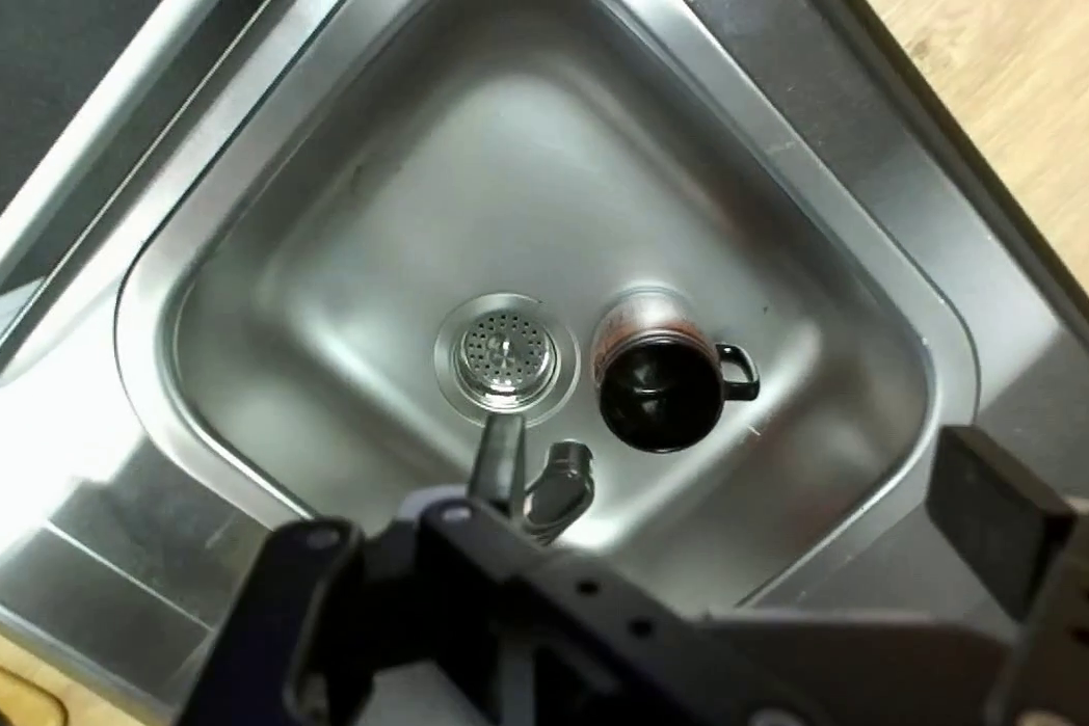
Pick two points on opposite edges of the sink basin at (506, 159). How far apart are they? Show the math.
Real span: about 47.0 cm
Edge pixels: (184, 201), (972, 366)
Span in the image = sqrt((972 - 184)^2 + (366 - 201)^2) = 805 px
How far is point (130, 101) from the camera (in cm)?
33.9
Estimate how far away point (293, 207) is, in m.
0.525
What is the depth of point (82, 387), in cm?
44.2
